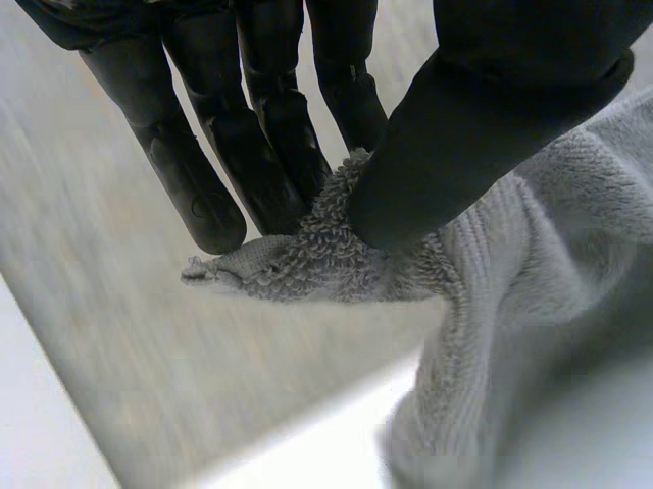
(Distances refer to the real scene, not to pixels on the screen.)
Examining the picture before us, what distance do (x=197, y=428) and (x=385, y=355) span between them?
30.6cm

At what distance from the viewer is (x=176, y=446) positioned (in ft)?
1.928

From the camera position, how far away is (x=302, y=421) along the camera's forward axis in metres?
0.600

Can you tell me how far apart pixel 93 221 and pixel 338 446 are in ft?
1.456

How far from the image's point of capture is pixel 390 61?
635 millimetres

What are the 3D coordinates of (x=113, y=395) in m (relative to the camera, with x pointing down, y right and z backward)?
(0.213, -0.307, -0.571)

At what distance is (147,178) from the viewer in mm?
558

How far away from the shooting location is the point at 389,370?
62.6 centimetres

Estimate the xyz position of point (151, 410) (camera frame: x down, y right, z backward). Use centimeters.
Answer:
(23.7, -25.7, -58.1)

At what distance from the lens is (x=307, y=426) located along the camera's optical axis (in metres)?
0.574

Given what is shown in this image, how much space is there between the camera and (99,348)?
0.566 metres

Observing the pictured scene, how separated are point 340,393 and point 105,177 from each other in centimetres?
46.7

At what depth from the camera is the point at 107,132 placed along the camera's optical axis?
54.6 cm

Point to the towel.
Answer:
(317, 255)

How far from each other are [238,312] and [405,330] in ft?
0.873
